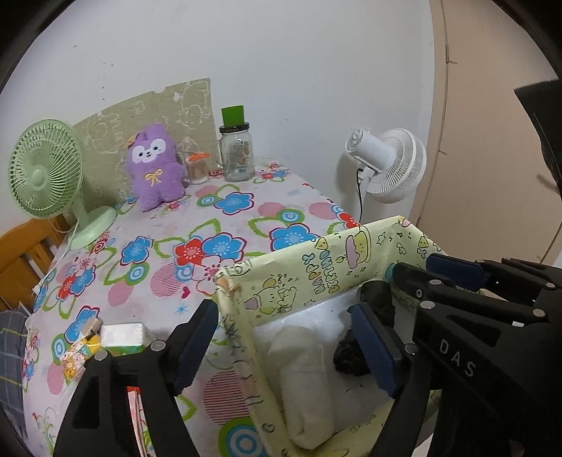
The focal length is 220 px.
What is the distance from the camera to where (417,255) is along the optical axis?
191 millimetres

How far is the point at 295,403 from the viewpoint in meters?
0.104

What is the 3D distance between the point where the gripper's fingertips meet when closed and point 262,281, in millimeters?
51

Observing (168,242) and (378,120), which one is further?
(378,120)

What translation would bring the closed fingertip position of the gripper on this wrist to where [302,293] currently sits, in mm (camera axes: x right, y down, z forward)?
(19, 11, 73)

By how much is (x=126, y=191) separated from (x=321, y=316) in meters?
0.633

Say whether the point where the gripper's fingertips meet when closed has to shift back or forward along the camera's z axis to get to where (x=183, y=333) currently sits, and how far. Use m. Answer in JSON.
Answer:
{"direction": "back", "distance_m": 0.048}

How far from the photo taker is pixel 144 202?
42.9 cm

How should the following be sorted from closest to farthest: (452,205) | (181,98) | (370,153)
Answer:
(181,98)
(370,153)
(452,205)

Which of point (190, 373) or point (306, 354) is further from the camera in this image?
point (306, 354)

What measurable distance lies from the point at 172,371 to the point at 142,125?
0.625 meters

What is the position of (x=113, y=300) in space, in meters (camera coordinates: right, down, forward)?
(-0.262, 0.084, 0.249)

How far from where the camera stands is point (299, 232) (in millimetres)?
354

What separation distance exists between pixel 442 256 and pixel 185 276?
0.308 metres

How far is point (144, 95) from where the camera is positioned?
37.8cm

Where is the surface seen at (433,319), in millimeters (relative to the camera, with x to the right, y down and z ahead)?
(56, 27, 62)

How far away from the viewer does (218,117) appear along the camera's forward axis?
1.708 feet

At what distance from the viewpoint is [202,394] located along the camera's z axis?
0.167 m

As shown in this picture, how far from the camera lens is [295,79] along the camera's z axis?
0.530m

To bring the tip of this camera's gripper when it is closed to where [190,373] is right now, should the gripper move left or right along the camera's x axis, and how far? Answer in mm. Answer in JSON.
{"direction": "left", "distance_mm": 39}

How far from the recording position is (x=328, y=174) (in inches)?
31.92

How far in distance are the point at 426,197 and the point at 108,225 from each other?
1.430 m

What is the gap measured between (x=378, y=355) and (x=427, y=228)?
4.347 ft

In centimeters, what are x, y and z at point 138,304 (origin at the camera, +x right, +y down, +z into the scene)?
(-20.5, 8.3, 24.7)

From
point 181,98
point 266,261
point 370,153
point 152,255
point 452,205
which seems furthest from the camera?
point 452,205

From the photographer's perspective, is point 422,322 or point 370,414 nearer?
point 422,322

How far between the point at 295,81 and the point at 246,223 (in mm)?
512
